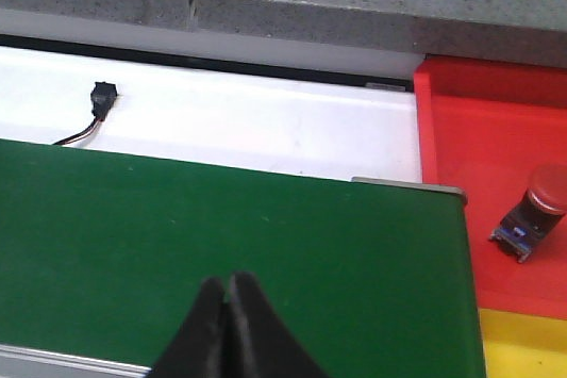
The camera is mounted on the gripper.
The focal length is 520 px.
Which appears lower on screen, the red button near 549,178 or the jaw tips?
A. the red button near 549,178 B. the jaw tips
B. the jaw tips
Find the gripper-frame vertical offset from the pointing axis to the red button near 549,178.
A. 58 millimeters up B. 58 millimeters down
B. 58 millimeters down
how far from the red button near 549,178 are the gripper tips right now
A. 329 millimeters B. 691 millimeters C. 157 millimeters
A. 329 millimeters
